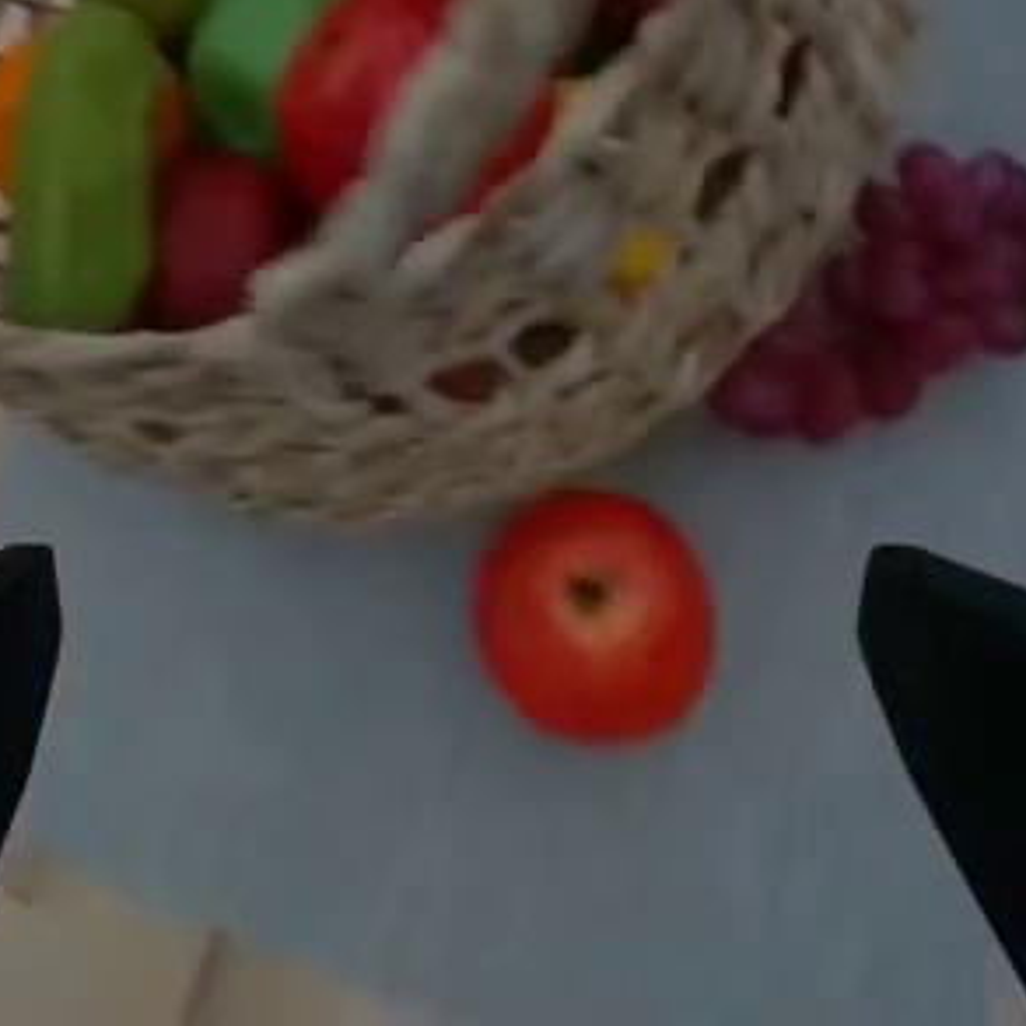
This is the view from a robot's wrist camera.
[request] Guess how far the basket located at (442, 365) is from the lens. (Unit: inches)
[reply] 9.0 in.
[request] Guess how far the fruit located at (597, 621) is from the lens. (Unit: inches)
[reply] 12.7 in.
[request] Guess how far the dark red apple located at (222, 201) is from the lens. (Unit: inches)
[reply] 14.4 in.
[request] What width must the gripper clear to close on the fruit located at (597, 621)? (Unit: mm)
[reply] 69 mm.
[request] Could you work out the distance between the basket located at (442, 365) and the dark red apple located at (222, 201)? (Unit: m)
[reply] 0.161 m.
